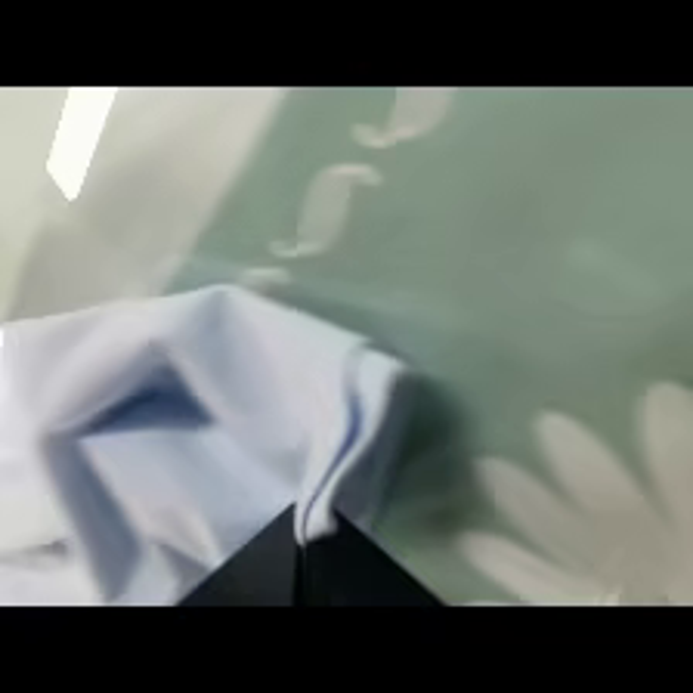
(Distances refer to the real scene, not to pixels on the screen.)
Query: how far apart the point at (326, 267) and the point at (685, 261)
A rough figure will do.
Result: about 8 centimeters
Query: I'm trying to tell which is farther from the camera, the point at (524, 484) or the point at (508, 131).
Result: the point at (524, 484)
Query: How far is the point at (474, 471) to the point at (508, 131)? A rough figure will do.
Result: about 7 centimeters
Query: Depth of the point at (474, 471) from the viewer? A rough figure will do.
Result: about 16 centimeters
Query: How far into the scene is the point at (326, 267), counting from the camera? A rough figure will do.
Result: about 16 centimeters
